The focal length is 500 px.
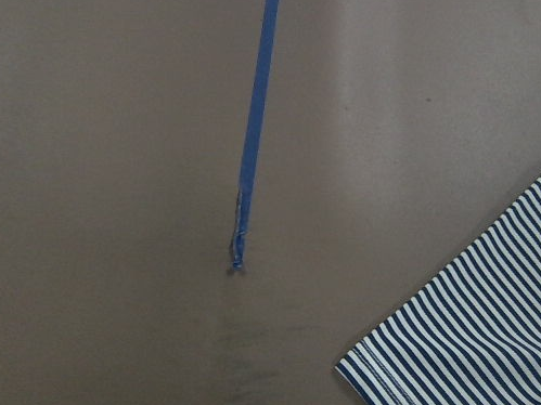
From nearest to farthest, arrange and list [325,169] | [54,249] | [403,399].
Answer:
1. [403,399]
2. [54,249]
3. [325,169]

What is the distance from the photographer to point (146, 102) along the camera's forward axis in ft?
1.130

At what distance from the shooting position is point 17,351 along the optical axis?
0.284m

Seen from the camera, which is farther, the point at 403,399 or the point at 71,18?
the point at 71,18

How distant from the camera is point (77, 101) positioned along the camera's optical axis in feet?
1.124

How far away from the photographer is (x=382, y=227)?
1.048ft

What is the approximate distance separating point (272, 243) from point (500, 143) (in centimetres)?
17.5

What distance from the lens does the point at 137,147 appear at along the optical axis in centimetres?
33.2

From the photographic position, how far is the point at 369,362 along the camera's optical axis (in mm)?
287

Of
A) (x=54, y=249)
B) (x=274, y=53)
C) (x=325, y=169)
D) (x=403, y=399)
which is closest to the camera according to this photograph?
(x=403, y=399)

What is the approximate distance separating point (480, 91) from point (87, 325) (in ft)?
0.999

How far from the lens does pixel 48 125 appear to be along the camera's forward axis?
0.335 meters

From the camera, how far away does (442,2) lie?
387 mm

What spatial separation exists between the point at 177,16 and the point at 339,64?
0.411ft

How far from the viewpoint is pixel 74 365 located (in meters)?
0.283

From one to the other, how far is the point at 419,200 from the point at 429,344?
3.58 inches

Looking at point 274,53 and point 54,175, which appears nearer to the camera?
point 54,175

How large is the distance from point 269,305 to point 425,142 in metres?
0.154

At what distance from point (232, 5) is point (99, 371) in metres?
0.267

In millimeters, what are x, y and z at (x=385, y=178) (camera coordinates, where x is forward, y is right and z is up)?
(332, 76, 16)

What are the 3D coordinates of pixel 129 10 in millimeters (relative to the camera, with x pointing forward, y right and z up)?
(371, -104, 142)

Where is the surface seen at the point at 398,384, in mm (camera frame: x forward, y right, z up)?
(285, 72, -103)

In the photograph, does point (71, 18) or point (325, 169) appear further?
point (71, 18)
